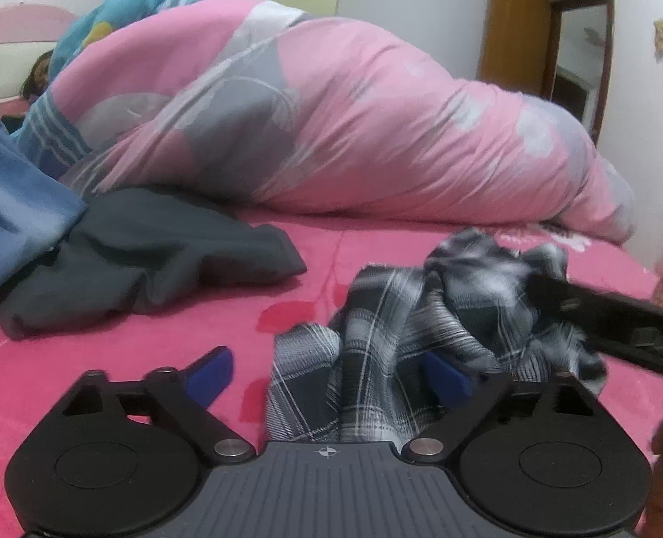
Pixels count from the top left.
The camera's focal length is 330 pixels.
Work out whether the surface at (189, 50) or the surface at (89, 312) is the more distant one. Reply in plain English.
I think the surface at (189, 50).
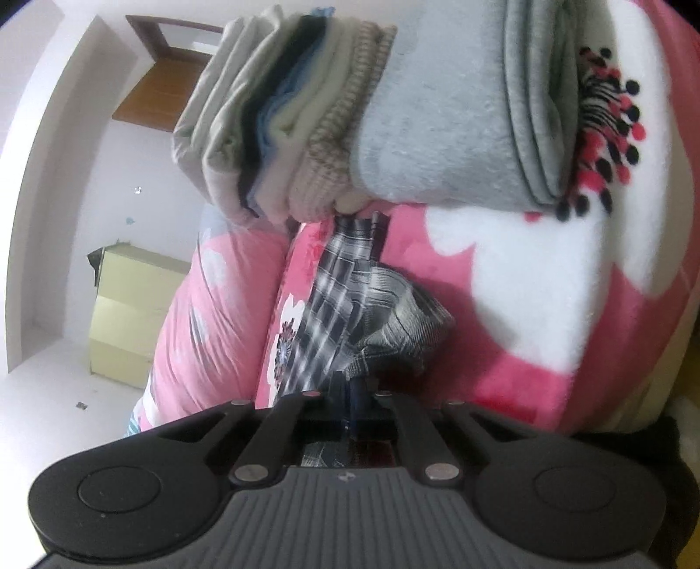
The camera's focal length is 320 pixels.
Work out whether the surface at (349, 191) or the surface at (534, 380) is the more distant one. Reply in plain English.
I think the surface at (349, 191).
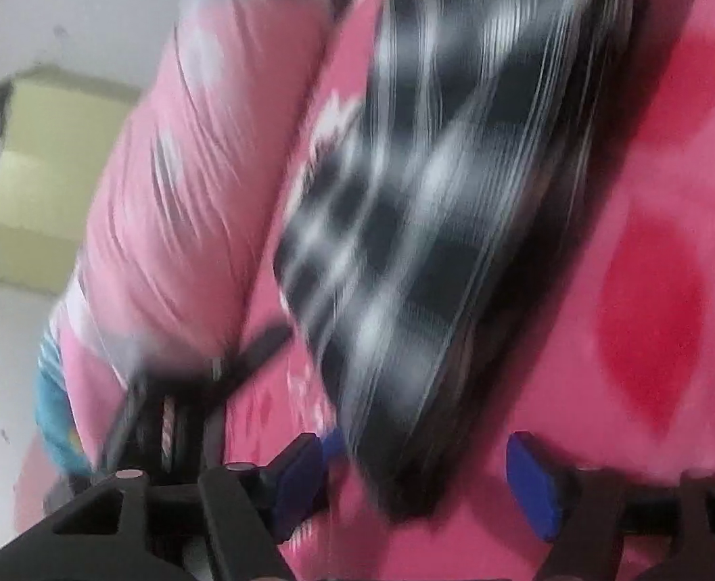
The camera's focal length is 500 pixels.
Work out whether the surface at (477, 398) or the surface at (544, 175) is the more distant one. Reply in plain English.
I think the surface at (477, 398).
